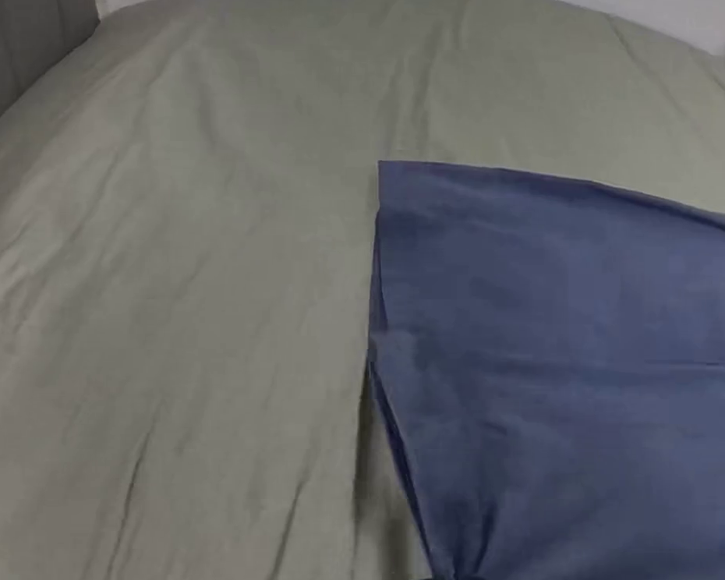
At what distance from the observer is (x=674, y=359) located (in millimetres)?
211

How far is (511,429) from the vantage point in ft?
0.607

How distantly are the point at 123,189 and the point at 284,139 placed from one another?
0.435 feet

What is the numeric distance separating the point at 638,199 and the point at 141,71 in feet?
1.826

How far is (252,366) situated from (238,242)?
91 mm

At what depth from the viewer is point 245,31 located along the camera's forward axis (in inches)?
21.15

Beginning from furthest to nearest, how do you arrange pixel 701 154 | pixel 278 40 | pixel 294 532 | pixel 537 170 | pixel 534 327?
pixel 278 40 → pixel 701 154 → pixel 537 170 → pixel 534 327 → pixel 294 532

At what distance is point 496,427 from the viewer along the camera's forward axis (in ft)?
0.610

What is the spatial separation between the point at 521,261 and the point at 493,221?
0.124 feet

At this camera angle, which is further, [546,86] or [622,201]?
[546,86]

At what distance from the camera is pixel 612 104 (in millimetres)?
435

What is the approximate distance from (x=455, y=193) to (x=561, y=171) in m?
0.104

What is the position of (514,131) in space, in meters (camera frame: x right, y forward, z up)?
(0.126, 0.368, 0.146)

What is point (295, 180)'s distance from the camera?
1.037 feet

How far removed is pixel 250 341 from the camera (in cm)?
23.2

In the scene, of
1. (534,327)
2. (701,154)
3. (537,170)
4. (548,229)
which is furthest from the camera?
(701,154)

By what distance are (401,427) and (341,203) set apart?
0.529 ft

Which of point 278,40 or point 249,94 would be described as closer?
point 249,94

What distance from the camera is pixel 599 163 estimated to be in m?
0.348

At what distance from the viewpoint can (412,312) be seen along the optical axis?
0.779 ft

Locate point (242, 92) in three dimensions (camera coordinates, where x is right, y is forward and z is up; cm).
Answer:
(-12.0, 41.1, 19.6)

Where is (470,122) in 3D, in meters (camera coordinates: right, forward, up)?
(0.088, 0.372, 0.150)

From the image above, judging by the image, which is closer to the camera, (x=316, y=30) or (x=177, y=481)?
(x=177, y=481)
